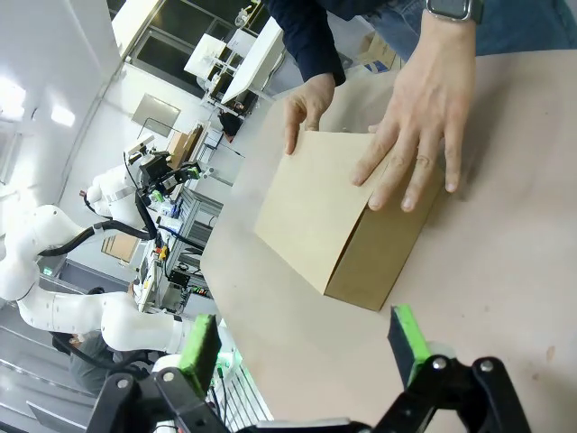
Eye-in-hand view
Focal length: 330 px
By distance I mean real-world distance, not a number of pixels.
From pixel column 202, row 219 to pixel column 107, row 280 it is 380 cm.
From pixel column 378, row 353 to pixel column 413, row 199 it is 17 cm.
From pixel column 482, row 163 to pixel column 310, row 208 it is 21 cm.
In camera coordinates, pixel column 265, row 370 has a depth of 51 cm.
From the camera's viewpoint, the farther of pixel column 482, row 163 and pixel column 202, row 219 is pixel column 202, row 219.
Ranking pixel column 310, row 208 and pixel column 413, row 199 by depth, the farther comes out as pixel column 310, row 208.
